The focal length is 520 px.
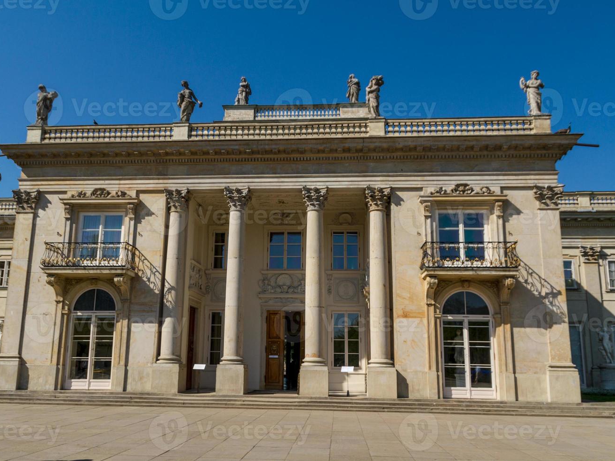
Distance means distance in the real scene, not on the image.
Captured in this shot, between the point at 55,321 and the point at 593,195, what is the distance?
87.6 ft

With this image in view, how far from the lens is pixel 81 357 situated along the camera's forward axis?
1909cm

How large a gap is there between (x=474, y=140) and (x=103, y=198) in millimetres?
13879

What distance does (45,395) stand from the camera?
17.4 meters

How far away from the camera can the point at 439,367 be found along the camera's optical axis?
17.8 m

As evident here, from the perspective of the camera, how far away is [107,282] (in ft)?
62.7

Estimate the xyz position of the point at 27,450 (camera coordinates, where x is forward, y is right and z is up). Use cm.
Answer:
(887, -474, -372)

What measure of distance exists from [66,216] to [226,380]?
343 inches

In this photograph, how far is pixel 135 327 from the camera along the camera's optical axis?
18.8 meters

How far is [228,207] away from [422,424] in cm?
1210

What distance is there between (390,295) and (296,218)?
19.2 feet

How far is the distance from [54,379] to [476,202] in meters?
16.3

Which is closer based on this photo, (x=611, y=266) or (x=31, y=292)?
(x=31, y=292)

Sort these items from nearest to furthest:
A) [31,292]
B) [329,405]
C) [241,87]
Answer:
[329,405]
[31,292]
[241,87]

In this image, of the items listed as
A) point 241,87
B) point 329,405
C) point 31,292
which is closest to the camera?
point 329,405

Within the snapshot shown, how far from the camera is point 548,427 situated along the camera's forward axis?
13.1m

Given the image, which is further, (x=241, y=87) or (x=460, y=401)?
(x=241, y=87)

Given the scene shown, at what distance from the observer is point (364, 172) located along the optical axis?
63.6 ft

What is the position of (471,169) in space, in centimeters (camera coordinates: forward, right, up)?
(1916, 598, 223)

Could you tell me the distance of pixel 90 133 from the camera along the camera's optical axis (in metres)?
20.7

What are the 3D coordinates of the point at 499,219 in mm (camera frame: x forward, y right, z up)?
(18565, 6810, 376)

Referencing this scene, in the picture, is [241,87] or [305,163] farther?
[241,87]

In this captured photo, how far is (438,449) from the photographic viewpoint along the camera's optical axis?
9.68m
